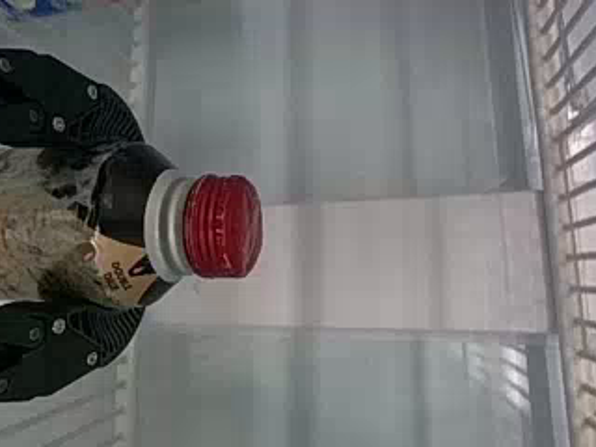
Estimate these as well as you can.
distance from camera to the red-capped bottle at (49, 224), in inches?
5 inches
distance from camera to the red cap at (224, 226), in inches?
5 inches
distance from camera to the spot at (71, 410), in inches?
9 inches
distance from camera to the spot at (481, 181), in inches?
11 inches
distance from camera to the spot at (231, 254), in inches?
5 inches
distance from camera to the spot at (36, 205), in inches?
5 inches
